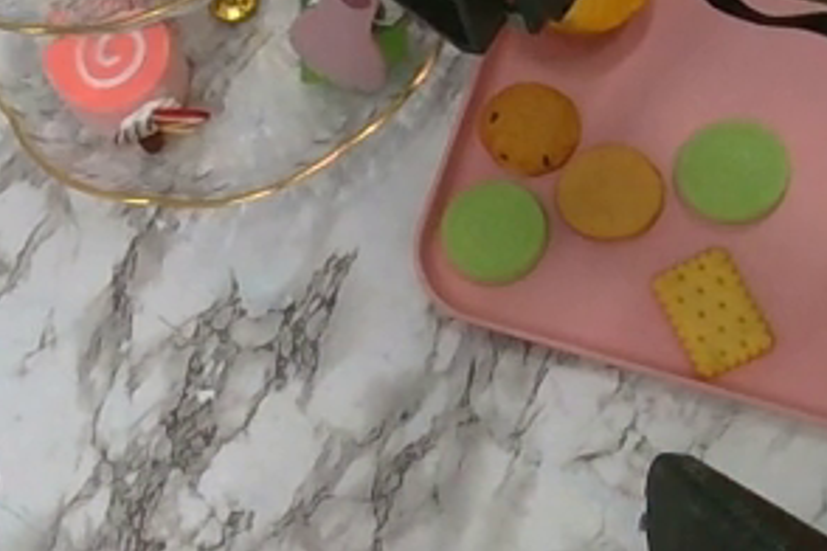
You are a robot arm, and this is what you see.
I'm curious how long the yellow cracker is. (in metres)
0.049 m
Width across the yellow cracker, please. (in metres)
0.034 m
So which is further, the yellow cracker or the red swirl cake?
The red swirl cake
